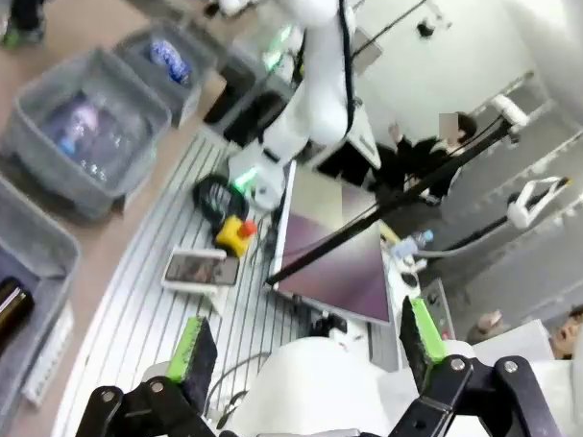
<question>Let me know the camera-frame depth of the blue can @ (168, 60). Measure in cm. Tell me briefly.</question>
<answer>Estimated at 84 centimetres.</answer>
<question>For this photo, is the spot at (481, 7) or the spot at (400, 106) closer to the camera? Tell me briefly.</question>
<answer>The spot at (481, 7).</answer>
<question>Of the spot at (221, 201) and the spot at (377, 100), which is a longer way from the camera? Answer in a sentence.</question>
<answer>That would be the spot at (377, 100).</answer>
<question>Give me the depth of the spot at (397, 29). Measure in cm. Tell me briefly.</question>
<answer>Looks like 291 centimetres.</answer>
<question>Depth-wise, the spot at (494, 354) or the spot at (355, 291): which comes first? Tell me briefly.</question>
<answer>Going with the spot at (494, 354).</answer>
